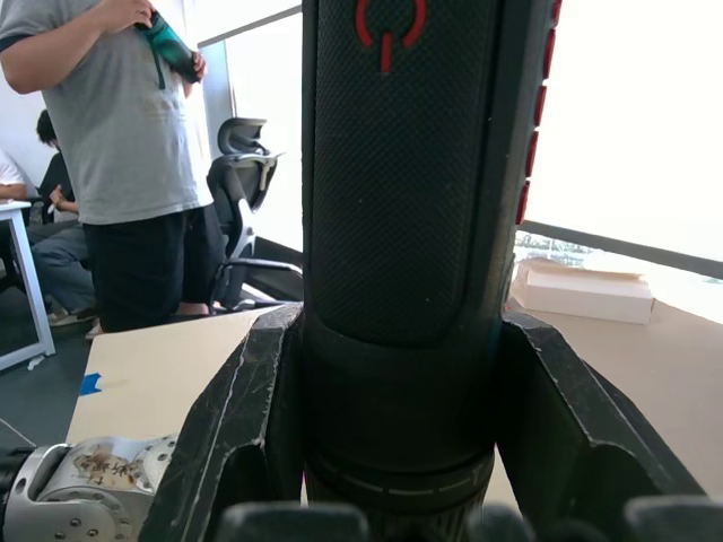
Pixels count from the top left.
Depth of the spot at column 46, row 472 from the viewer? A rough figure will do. around 22 centimetres
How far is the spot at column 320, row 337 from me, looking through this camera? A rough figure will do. around 7 centimetres
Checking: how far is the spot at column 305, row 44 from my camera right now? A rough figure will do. around 6 centimetres
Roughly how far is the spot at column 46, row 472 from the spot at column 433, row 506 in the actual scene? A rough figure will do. around 24 centimetres
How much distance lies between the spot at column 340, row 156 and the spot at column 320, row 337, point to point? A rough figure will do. around 3 centimetres
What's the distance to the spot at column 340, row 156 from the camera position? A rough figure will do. around 6 centimetres
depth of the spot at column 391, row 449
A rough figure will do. around 7 centimetres
